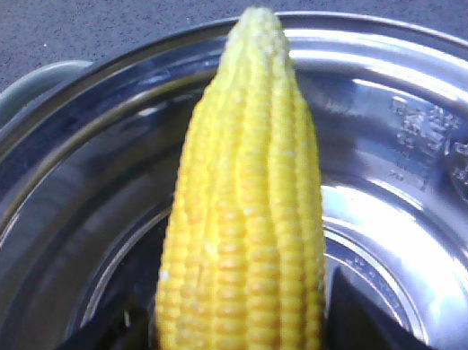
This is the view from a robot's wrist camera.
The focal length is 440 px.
- Is the pot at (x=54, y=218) inside 30 centimetres of the manipulator's finger tips?
- yes
